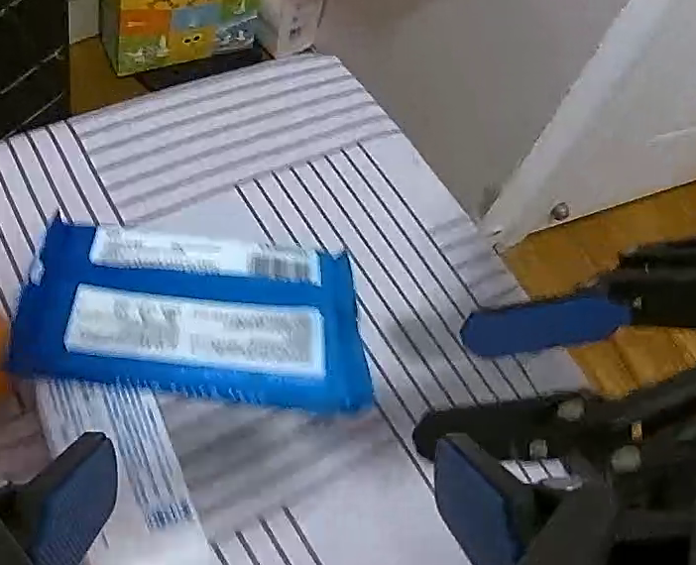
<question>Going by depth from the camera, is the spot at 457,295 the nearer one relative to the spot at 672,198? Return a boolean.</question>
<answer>True</answer>
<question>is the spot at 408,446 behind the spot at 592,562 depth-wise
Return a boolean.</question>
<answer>True</answer>
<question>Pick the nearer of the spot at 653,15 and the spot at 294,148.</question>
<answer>The spot at 294,148</answer>
